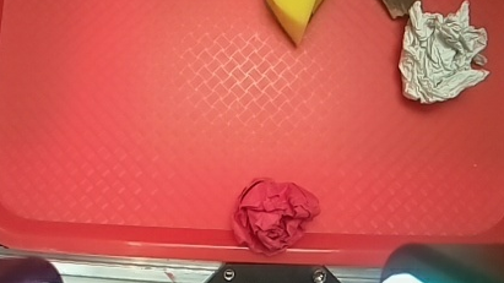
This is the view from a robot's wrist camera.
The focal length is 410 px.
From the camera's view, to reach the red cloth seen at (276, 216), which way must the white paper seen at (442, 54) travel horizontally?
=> Left.
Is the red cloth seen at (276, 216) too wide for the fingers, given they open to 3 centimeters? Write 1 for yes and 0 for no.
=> 1
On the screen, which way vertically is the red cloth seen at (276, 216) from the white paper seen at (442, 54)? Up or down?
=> Down.
